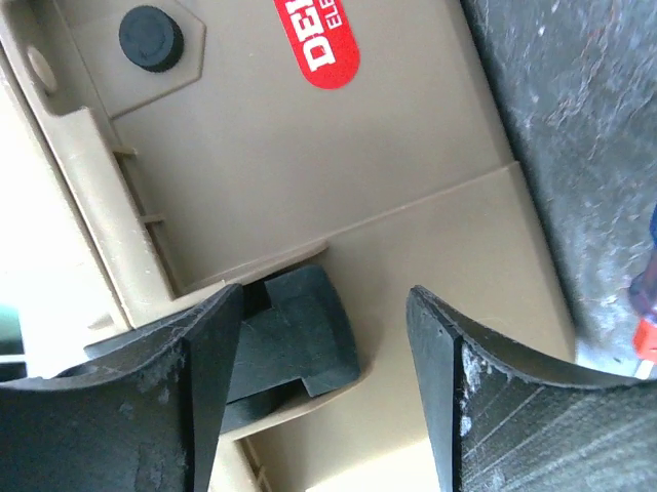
The Euclidean distance from the gripper fingertips to the red label at pixel (315, 25) is 0.114 meters.
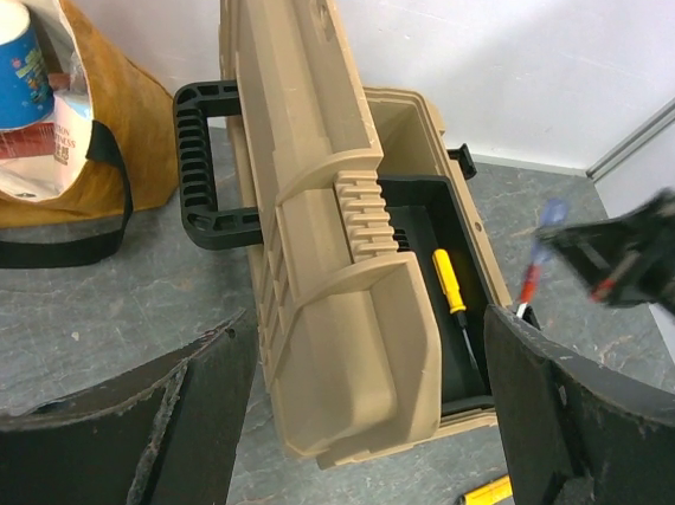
The Euclidean distance from the gripper fingertips to the cloth bag at pixel (128, 144) is 0.393 meters.
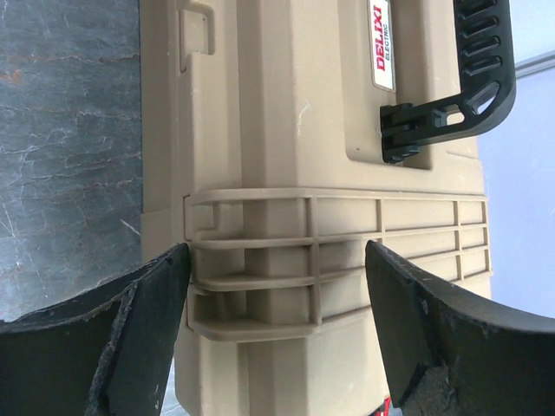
The Euclidean distance from the gripper fingertips to the black latch at pixel (411, 126) is 0.112 meters.
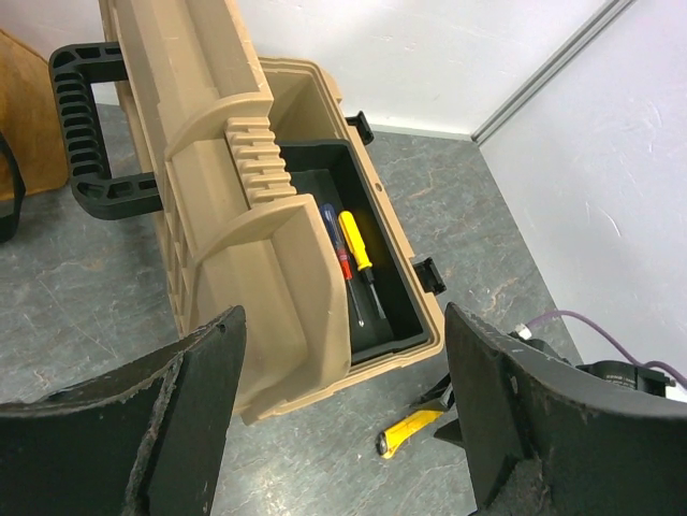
The Euclidean distance from the gripper fingertips to the black latch at pixel (425, 269) is 0.434 meters.
